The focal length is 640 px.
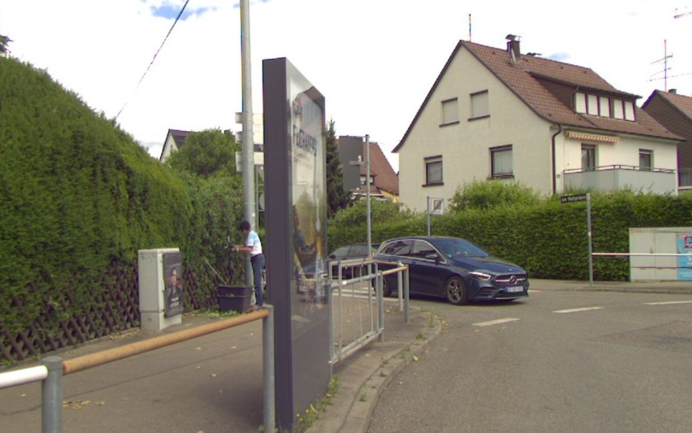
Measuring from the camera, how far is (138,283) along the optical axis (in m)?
8.82

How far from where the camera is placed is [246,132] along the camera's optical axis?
66.0 m

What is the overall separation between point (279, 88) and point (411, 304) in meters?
9.13

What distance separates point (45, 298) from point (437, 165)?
2992 cm

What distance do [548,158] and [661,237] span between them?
877 cm

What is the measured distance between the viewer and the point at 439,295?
16.0 metres

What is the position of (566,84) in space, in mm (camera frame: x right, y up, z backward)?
(10410, 6053, -32302)

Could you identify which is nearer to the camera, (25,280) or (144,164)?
(25,280)

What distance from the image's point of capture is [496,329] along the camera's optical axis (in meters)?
10.2

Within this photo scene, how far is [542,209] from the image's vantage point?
918 inches

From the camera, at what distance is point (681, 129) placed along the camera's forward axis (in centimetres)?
4183

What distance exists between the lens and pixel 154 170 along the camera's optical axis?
8998 mm

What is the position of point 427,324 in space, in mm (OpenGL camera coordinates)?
(1194, -1579, -9864)

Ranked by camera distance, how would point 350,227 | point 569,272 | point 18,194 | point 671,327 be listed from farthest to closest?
point 350,227, point 569,272, point 671,327, point 18,194

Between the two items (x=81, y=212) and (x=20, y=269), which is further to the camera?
(x=81, y=212)

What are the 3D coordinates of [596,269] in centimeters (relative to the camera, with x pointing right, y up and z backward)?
(714, -149, -1953)

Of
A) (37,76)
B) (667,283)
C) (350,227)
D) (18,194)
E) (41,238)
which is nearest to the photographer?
(18,194)

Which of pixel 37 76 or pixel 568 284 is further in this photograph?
pixel 568 284

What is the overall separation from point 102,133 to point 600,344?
23.0ft

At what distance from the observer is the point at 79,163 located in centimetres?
708

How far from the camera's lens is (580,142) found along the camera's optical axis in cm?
3046

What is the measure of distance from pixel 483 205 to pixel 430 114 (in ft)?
31.4

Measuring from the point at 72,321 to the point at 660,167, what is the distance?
2807cm
